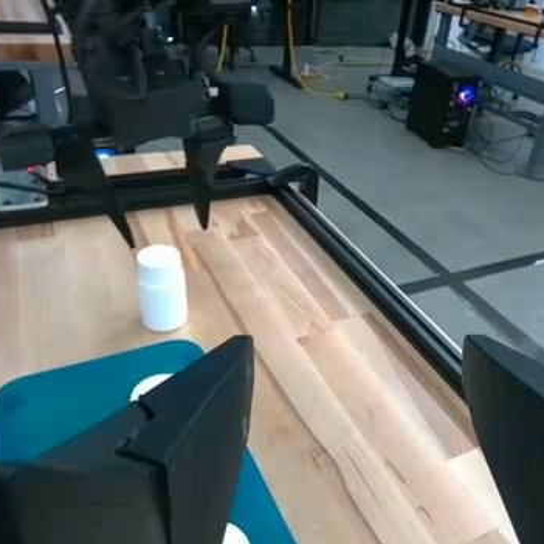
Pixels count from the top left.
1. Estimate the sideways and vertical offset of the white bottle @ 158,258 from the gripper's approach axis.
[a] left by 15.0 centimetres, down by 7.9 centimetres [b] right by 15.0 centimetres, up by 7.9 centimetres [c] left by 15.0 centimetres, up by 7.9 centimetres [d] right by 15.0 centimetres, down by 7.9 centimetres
a
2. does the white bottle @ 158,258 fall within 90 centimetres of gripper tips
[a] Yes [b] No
a
